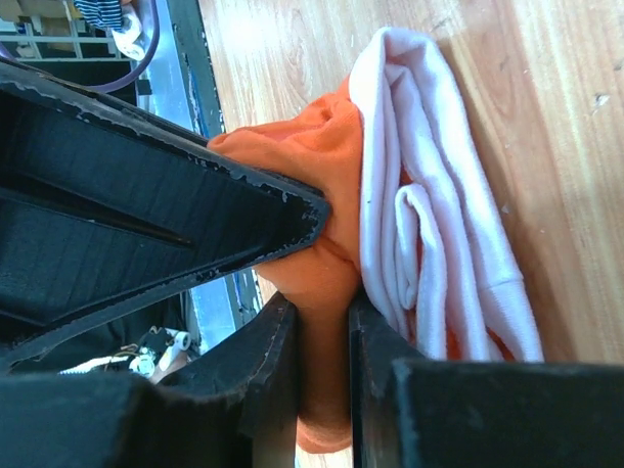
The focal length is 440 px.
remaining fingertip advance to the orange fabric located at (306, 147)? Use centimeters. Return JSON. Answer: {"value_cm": 1.6}
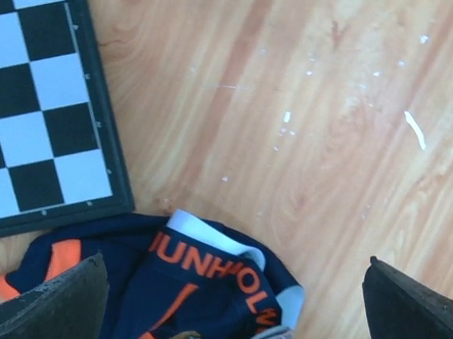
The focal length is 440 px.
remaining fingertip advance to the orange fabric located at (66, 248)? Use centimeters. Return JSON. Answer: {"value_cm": 10.7}
